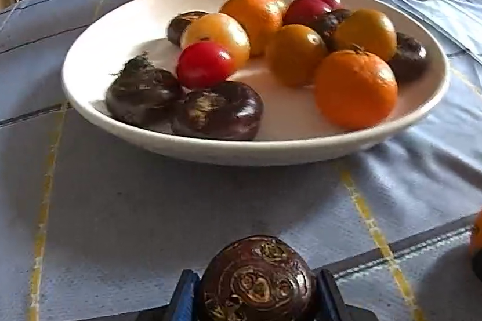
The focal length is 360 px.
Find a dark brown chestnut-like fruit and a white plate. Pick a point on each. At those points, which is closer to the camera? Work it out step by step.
Dark brown chestnut-like fruit: at (255, 293), depth: about 10.4 cm
White plate: at (133, 32), depth: about 25.8 cm
Compare the depths: 10.4 < 25.8
Closer: dark brown chestnut-like fruit
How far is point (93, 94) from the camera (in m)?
0.189
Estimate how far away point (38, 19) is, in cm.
36.3
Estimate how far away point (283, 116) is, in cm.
19.7
